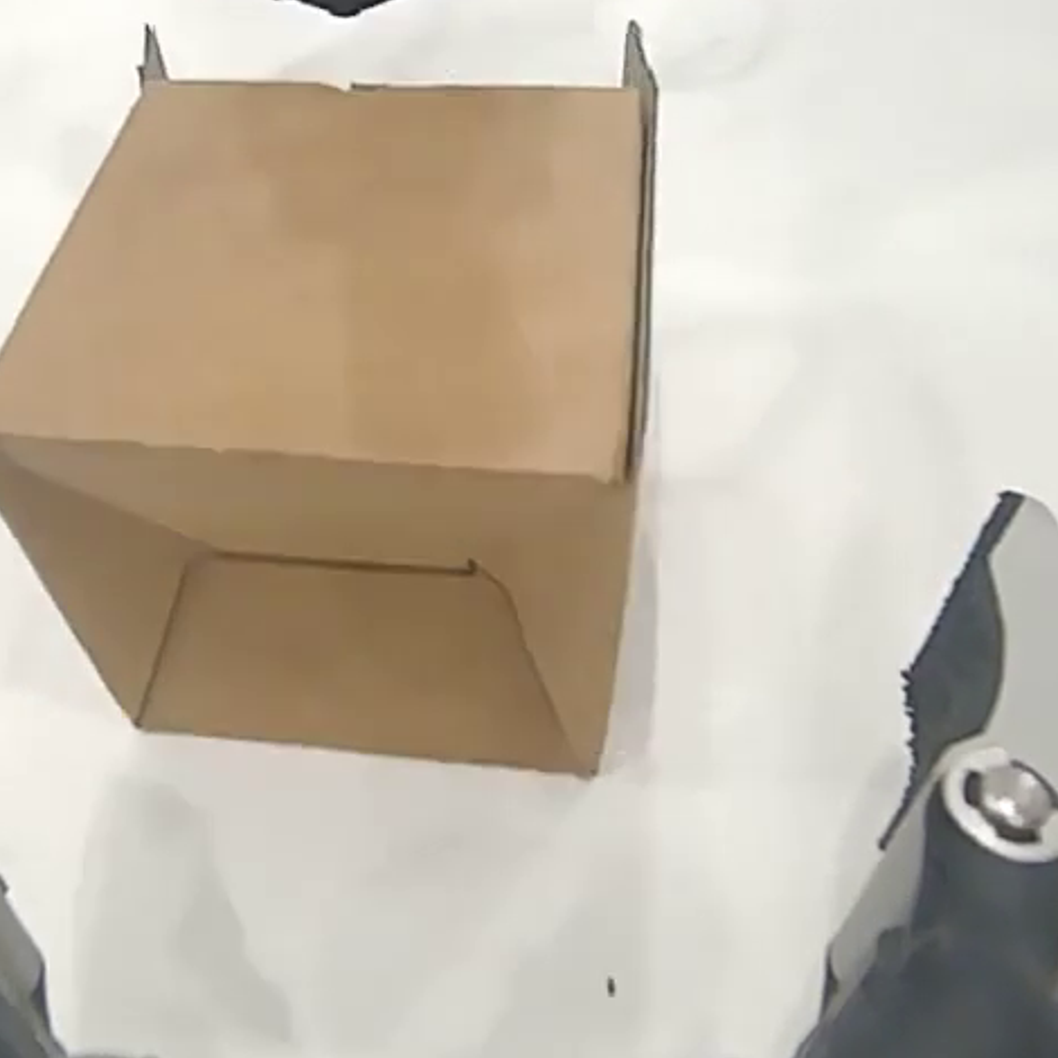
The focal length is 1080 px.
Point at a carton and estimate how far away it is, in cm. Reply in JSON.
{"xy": [341, 302], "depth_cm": 13.9}
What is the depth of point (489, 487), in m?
0.122
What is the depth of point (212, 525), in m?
0.145
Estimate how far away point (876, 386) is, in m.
0.230
